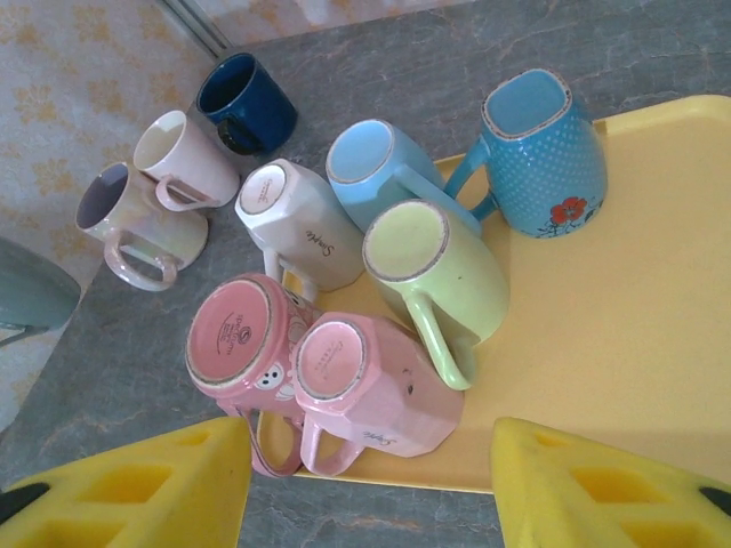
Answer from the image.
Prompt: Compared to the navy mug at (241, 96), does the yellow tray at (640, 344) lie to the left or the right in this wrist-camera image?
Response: Right

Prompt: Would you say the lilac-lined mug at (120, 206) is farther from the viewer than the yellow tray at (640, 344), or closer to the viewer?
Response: Farther

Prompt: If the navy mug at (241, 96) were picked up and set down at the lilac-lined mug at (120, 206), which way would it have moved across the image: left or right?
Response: Left

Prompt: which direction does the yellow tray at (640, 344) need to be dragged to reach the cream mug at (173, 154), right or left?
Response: Left

